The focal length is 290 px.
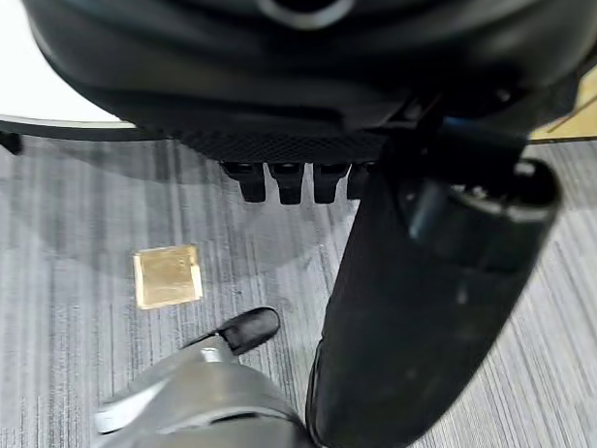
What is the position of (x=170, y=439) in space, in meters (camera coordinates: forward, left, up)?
(0.109, 0.048, -0.081)

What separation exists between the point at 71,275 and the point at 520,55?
748mm

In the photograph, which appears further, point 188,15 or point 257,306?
point 257,306

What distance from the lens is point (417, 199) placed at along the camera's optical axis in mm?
47

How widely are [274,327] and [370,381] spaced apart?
22.76 inches

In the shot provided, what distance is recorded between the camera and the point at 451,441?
1.895 feet

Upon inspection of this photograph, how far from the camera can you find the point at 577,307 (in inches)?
27.60

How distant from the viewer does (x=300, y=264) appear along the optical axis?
665 millimetres

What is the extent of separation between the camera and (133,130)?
315 mm

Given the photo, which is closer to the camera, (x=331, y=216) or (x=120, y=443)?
(x=120, y=443)

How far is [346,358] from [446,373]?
0.87 inches

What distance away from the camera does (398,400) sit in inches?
2.56

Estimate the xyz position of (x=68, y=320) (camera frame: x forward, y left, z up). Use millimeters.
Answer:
(576, 437, -184)

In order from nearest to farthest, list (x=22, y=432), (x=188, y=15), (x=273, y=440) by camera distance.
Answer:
(x=188, y=15)
(x=273, y=440)
(x=22, y=432)

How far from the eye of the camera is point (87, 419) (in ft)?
1.729

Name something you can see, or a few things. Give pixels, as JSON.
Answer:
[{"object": "brass floor plate", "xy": [166, 276]}]

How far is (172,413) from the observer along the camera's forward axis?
0.402ft

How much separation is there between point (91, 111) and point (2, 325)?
0.525 metres
